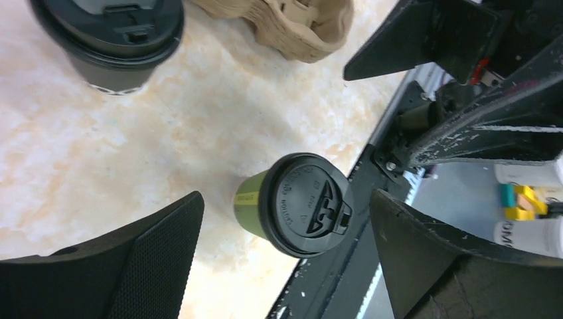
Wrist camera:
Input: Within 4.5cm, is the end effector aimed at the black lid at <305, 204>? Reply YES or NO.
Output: NO.
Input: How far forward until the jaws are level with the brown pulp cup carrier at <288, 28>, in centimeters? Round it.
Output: Approx. 22cm.
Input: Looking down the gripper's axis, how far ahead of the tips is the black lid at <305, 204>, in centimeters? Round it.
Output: Approx. 4cm.
